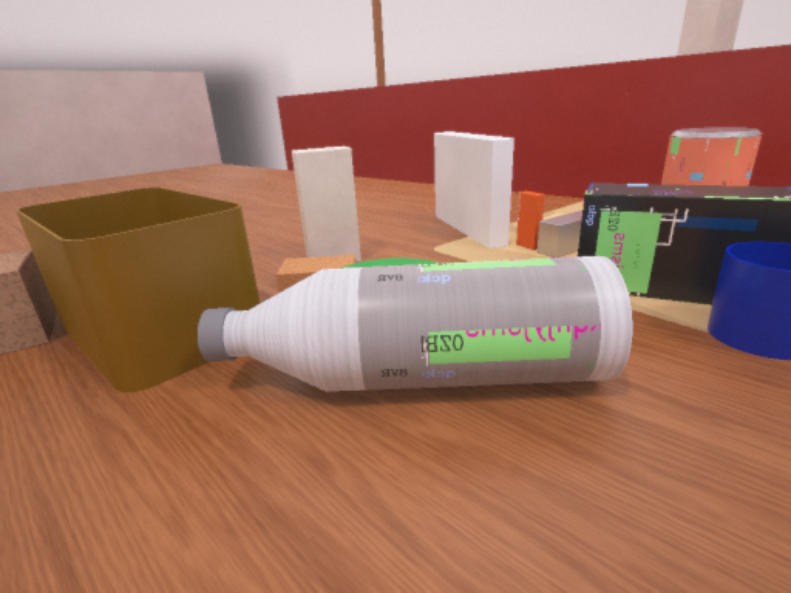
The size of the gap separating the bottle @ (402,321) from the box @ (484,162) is 202 mm.
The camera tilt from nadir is 66 degrees.
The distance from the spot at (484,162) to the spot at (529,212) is 70 mm.
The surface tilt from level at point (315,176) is 90 degrees.
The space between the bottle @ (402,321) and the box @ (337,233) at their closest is 171 mm.
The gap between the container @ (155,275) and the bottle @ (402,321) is 22 mm.
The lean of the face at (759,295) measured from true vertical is 0 degrees.
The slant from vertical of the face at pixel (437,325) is 27 degrees.
